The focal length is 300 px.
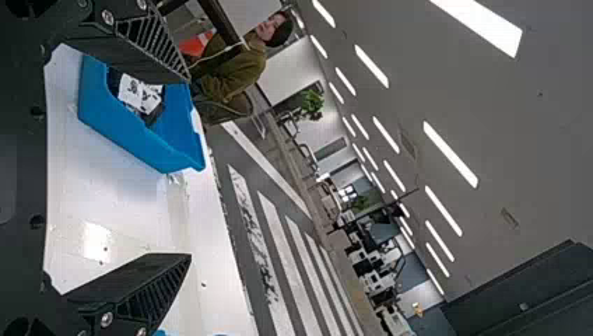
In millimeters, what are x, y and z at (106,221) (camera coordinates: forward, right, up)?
(396, -255, -73)

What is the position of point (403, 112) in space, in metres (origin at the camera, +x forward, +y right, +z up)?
(5.309, 1.789, 0.944)

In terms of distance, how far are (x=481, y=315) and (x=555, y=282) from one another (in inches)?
13.60

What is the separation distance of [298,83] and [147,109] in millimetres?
7105

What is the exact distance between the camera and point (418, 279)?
9.33m

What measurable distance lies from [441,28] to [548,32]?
1.23 meters

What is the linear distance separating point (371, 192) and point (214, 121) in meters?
6.66

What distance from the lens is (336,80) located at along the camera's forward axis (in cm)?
745.2

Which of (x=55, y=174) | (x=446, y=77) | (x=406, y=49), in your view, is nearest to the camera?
(x=55, y=174)

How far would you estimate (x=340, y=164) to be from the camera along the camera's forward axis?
809.0cm

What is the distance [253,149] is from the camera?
526.5cm

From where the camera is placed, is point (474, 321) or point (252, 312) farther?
point (252, 312)

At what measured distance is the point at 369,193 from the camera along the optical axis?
8.23 m

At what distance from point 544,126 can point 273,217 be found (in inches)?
120.67

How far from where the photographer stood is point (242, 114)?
7.071 ft

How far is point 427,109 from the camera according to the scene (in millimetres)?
4396

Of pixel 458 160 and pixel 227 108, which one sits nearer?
pixel 227 108

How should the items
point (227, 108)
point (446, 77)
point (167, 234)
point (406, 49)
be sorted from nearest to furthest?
point (167, 234) < point (227, 108) < point (446, 77) < point (406, 49)

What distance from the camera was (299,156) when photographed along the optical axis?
7.87 m

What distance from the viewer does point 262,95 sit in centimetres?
740.2

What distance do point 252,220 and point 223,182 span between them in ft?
1.75

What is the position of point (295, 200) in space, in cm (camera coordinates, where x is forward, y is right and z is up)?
(647.6, -11.5, -72.9)

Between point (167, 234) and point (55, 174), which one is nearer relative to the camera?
point (55, 174)
